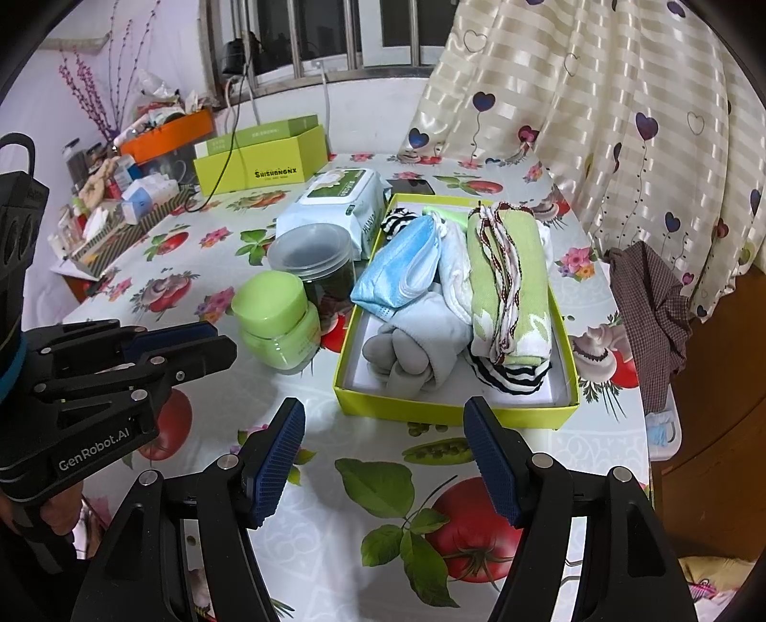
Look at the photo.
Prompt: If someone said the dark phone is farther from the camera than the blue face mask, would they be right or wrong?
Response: right

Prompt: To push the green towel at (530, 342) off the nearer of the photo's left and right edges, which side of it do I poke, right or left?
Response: left

